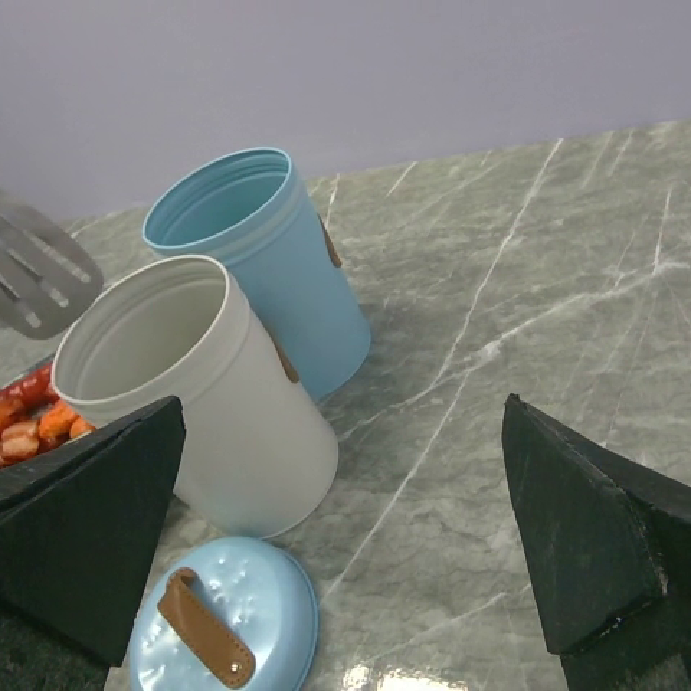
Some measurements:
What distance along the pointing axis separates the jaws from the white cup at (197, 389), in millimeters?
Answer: About 75 mm.
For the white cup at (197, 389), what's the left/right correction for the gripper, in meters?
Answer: Should be 0.073 m left.
